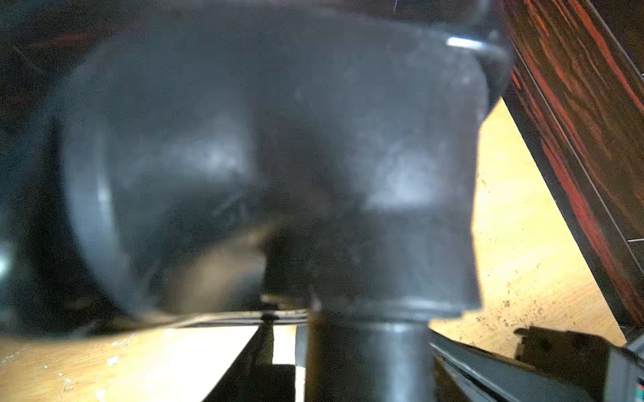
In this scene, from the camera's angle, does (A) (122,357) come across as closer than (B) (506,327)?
Yes

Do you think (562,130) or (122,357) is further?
(562,130)

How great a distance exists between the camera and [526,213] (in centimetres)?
40.6

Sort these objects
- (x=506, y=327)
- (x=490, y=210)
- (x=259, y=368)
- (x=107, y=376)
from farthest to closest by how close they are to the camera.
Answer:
(x=490, y=210)
(x=506, y=327)
(x=107, y=376)
(x=259, y=368)

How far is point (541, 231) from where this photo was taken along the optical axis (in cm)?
40.3

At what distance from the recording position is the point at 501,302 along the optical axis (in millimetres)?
341

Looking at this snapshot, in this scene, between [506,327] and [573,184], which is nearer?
[506,327]

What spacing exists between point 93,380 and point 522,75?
2.521 feet

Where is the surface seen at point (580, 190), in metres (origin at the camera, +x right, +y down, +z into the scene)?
(0.460, -0.018, 0.404)

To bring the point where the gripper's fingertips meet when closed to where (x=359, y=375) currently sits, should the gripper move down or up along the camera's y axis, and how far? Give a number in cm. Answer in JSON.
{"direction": "up", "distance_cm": 1.7}

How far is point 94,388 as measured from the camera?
210 millimetres

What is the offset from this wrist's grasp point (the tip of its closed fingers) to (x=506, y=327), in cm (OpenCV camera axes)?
(26.8, 12.5, 23.6)

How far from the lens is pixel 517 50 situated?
1.481ft

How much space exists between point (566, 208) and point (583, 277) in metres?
0.117

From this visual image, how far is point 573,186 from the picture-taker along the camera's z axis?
1.349 feet

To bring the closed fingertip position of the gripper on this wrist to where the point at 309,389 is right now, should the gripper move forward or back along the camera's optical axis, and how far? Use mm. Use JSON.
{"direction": "back", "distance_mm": 44}

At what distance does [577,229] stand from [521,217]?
0.119 meters

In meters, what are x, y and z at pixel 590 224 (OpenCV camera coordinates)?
(0.475, 0.040, 0.401)

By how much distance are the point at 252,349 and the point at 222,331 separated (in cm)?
20.3

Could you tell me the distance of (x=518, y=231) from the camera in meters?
0.389

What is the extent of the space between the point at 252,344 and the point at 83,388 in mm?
258

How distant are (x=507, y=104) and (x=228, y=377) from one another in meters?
0.631

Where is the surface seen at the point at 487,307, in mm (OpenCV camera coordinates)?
(240, 148, 333)

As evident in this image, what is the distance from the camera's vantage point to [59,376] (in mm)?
206

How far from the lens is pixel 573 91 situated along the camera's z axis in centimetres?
38.9

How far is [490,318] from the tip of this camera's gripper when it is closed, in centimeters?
35.4

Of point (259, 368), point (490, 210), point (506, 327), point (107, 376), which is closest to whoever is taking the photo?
point (259, 368)
